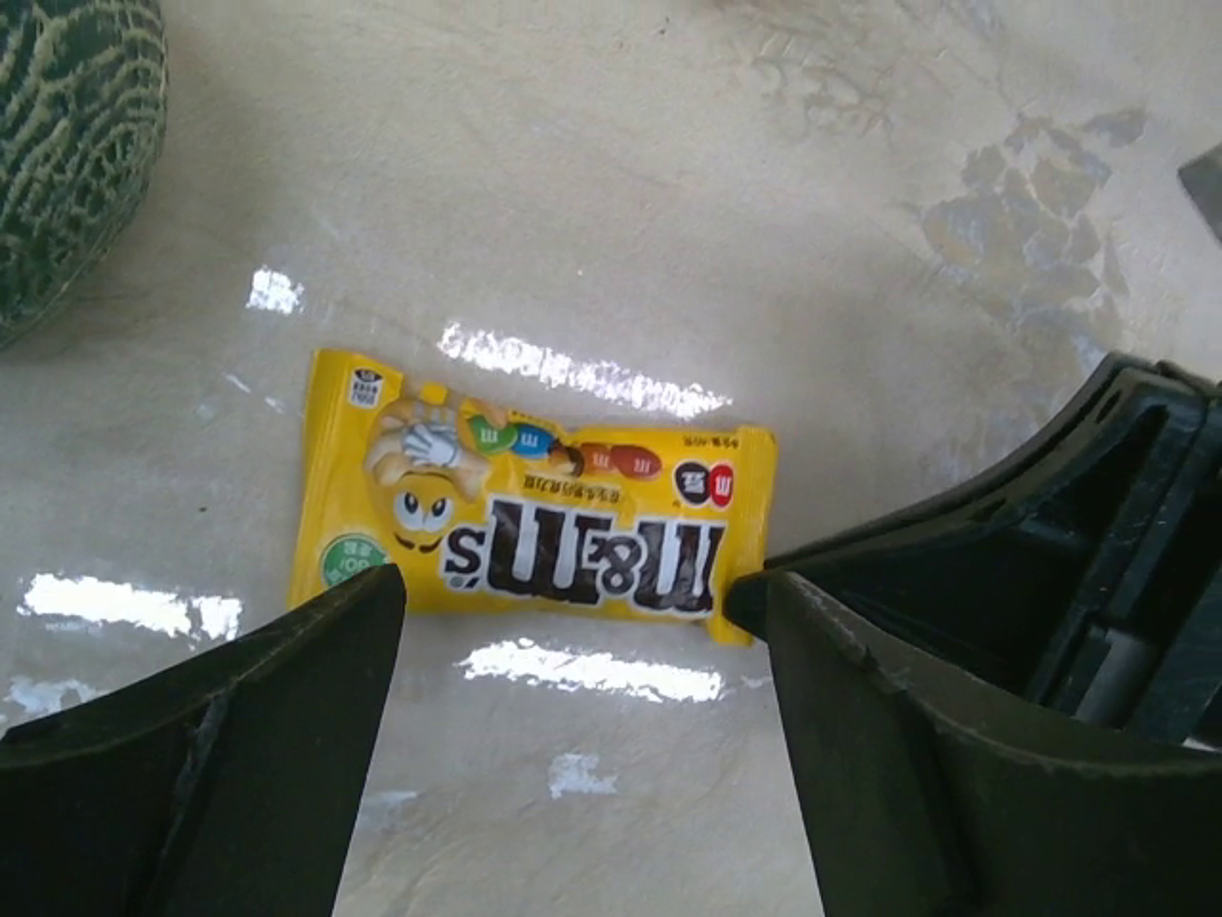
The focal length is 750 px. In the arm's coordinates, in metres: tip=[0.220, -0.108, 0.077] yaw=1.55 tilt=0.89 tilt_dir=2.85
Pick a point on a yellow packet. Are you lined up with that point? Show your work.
Yellow packet: at (503, 511)
Spot straight below the gripper: (534, 560)
Error right in the picture ≈ -0.008 m
Error up in the picture ≈ 0.013 m
Picture right, in the arm's axes = (cos(yaw), sin(yaw)) = (cos(1.55), sin(1.55)) = (0.021, 1.000)
Picture up, in the arm's axes = (-sin(yaw), cos(yaw)) = (-1.000, 0.021)
Move = error right * picture right + error up * picture up = -0.008 * (0.021, 1.000) + 0.013 * (-1.000, 0.021) = (-0.013, -0.008) m
Target = tip + move = (0.220, -0.108) + (-0.013, -0.008) = (0.207, -0.116) m
Length of the move = sqrt((-0.013)^2 + (-0.008)^2) = 0.015 m
Lined up (within 0.02 m)? 0.015 < 0.02, so yes
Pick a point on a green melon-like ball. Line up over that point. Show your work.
Green melon-like ball: at (83, 62)
Spot straight below the gripper: (534, 560)
Error right in the picture ≈ -0.080 m
Error up in the picture ≈ 0.081 m
Picture right, in the arm's axes = (cos(yaw), sin(yaw)) = (cos(1.55), sin(1.55)) = (0.021, 1.000)
Picture up, in the arm's axes = (-sin(yaw), cos(yaw)) = (-1.000, 0.021)
Move = error right * picture right + error up * picture up = -0.080 * (0.021, 1.000) + 0.081 * (-1.000, 0.021) = (-0.083, -0.078) m
Target = tip + move = (0.220, -0.108) + (-0.083, -0.078) = (0.137, -0.186) m
Length of the move = sqrt((-0.083)^2 + (-0.078)^2) = 0.114 m
Lined up already (within 0.02 m)? 0.114 >= 0.02, so no
